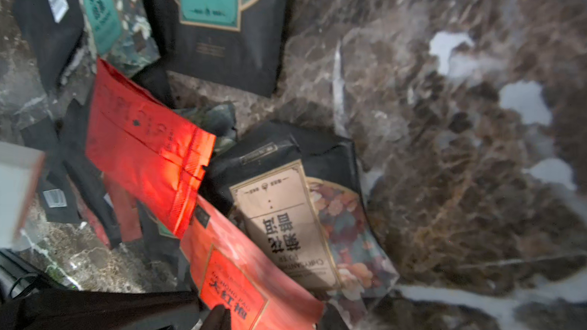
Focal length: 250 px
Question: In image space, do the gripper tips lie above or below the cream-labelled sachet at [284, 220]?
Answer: below

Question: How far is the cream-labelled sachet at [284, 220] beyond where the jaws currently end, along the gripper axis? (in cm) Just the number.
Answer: 2.0

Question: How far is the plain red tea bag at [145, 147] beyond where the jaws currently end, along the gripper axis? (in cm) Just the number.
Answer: 4.9

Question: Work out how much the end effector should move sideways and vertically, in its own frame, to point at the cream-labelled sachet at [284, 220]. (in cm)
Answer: right: 0.5, up: 2.5

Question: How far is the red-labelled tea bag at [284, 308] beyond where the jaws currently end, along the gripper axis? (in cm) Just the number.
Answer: 0.6

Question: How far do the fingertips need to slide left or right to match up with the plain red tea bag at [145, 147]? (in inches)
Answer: left: 2.4

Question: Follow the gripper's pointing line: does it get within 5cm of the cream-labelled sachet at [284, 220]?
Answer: yes

